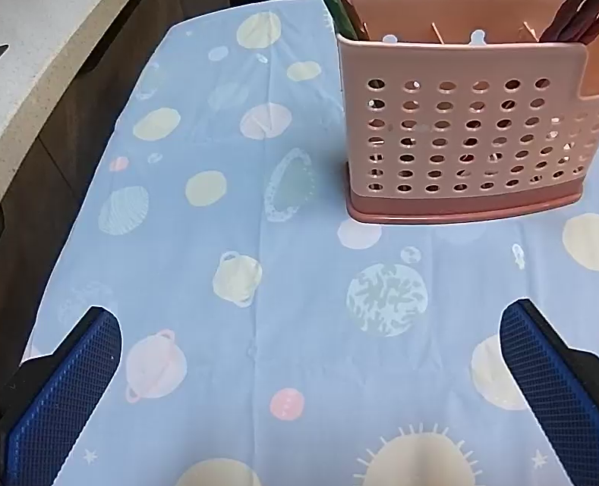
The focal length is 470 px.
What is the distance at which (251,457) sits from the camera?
245 mm

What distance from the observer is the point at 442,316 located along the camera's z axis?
27.9 centimetres

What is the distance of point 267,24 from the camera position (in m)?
0.478

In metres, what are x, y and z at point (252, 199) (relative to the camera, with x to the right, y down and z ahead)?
(-0.035, -0.032, 0.350)

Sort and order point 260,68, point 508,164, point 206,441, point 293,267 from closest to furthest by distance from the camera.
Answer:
point 206,441 < point 508,164 < point 293,267 < point 260,68

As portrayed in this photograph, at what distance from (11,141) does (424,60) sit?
367 millimetres

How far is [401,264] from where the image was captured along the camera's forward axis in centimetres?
30.4

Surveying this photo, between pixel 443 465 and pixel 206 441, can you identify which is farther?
pixel 206 441

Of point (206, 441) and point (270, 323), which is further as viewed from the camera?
point (270, 323)

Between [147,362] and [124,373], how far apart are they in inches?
0.70

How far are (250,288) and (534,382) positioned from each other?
0.232 metres

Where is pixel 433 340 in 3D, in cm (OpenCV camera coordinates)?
(8.0, 6.1, 27.1)

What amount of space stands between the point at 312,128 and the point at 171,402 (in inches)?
9.64

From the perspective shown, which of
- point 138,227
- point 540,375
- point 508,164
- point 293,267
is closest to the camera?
point 540,375

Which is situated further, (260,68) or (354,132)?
(260,68)

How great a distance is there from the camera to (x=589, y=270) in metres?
0.279

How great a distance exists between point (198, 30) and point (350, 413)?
449mm

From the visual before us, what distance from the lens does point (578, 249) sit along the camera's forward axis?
289 mm

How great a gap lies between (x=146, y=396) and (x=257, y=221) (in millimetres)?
146

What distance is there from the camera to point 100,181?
1.254 ft

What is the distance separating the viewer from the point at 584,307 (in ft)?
0.869

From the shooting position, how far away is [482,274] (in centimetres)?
29.2

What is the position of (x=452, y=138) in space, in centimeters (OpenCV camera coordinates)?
(8.9, -5.9, 25.7)
